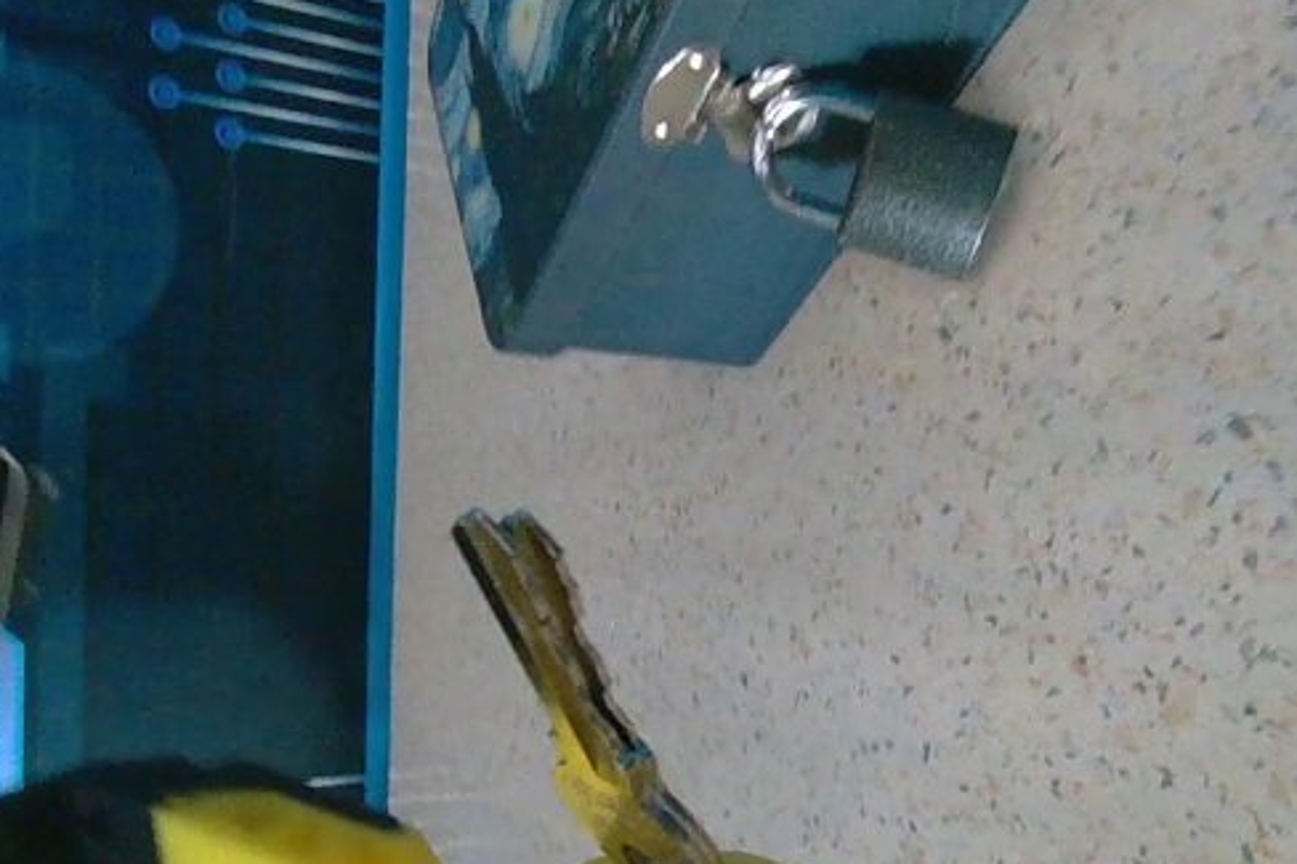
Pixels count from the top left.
Prompt: i need the depth for the padlock
Report lengths in millimetres.
Response: Roughly 208 millimetres

Prompt: Is the padlock small enough across to fit a 50 millimetres opening?
Response: Yes

Prompt: How long is the padlock from one end to the other in millimetres?
Response: Roughly 50 millimetres

